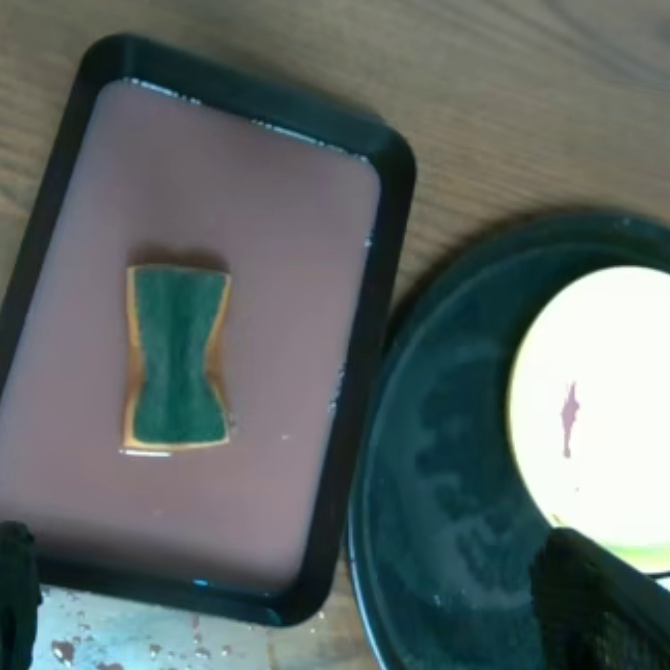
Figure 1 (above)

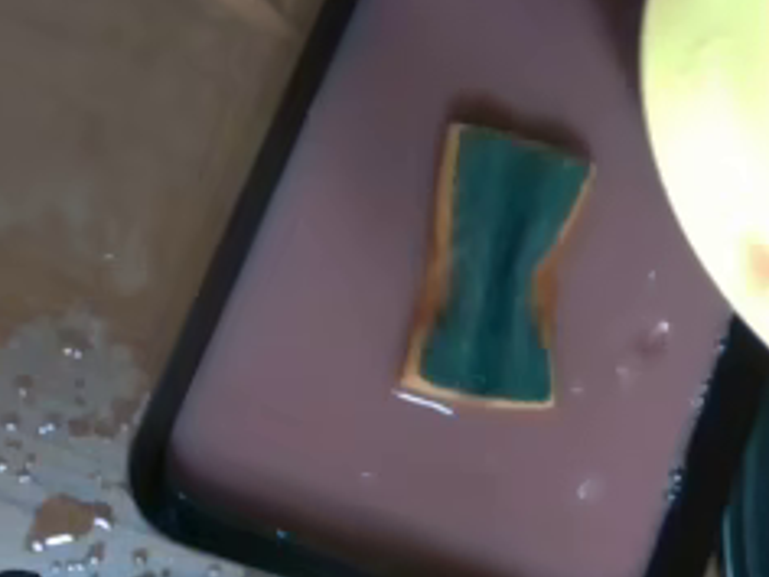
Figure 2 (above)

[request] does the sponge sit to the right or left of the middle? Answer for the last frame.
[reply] Right.
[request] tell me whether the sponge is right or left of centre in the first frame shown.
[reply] Left.
